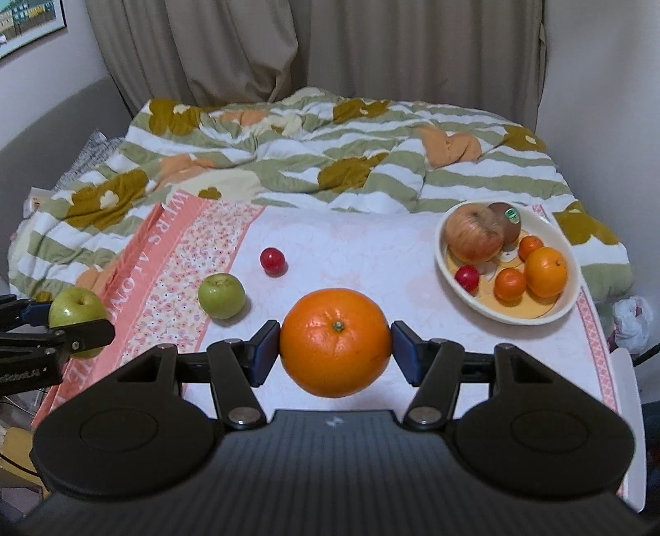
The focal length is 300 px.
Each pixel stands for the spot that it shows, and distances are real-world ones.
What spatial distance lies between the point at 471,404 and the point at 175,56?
1.676m

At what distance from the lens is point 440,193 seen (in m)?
0.773

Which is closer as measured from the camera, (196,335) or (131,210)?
(196,335)

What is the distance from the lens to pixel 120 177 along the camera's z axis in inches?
33.87

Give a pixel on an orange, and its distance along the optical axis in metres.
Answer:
(336, 342), 0.121 metres

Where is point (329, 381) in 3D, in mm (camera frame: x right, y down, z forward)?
(-1, 53, 119)

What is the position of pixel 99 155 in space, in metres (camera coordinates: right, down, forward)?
(-1.043, -0.435, 1.026)

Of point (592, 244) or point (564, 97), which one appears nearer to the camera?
point (592, 244)

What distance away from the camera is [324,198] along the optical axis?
0.790 meters

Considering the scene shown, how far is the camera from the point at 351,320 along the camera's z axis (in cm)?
12.6

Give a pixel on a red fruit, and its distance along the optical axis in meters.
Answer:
(272, 261), 0.362 meters

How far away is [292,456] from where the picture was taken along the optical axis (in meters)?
0.045

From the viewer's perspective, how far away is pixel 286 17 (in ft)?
3.191

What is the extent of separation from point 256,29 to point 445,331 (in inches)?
51.92

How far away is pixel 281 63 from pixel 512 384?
53.47 inches

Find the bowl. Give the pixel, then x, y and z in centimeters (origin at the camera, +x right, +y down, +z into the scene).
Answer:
[565,307], at (25.4, 5.9, 26.1)

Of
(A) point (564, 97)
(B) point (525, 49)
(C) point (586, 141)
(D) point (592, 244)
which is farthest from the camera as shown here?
(B) point (525, 49)

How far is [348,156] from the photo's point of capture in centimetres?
90.6

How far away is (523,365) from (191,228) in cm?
47.6

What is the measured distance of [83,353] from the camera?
0.430ft
